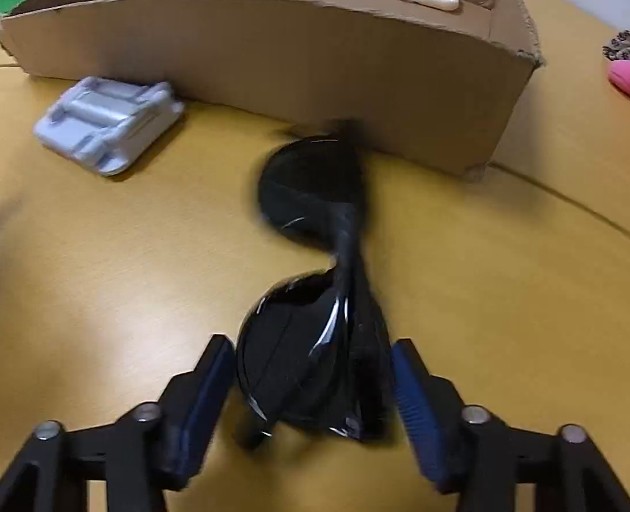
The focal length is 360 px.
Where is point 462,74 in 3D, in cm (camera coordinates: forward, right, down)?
(11.4, 5.6, -6.9)

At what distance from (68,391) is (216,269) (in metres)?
0.084

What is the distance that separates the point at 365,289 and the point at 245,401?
0.056 metres

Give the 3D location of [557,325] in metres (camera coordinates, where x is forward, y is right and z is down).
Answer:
(0.132, 0.111, 0.032)

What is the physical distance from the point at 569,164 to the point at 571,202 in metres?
0.037

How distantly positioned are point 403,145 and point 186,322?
128 mm

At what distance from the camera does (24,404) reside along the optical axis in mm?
106

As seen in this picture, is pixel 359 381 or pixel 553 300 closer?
pixel 359 381

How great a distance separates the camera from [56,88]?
225 millimetres

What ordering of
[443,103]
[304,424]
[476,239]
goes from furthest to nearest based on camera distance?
[476,239], [443,103], [304,424]

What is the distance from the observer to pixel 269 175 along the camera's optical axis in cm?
15.0

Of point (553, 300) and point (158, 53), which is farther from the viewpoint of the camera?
point (158, 53)

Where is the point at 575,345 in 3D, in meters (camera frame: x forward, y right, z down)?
(0.127, 0.120, 0.041)

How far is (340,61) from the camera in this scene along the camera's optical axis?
132 millimetres

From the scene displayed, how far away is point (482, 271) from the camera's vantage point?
0.146 meters

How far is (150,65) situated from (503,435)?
235 mm

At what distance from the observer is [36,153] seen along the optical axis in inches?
7.17

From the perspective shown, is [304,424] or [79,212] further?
[79,212]

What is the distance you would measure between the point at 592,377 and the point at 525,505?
0.218 feet

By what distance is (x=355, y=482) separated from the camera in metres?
0.103

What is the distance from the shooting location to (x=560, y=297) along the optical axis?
0.458ft

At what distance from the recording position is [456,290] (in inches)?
5.54

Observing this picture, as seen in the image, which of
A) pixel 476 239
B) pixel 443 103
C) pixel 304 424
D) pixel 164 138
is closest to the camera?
pixel 304 424
